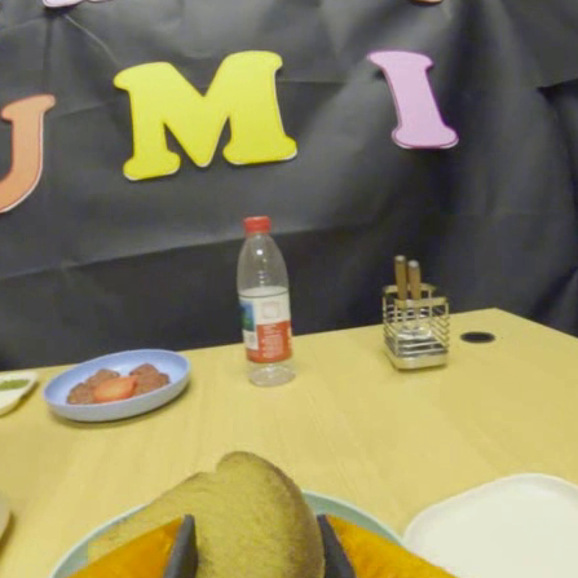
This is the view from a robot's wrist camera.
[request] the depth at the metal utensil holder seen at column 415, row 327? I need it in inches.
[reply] 21.1
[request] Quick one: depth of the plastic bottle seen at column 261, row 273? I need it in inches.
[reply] 19.9
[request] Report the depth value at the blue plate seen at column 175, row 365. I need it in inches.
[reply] 23.3
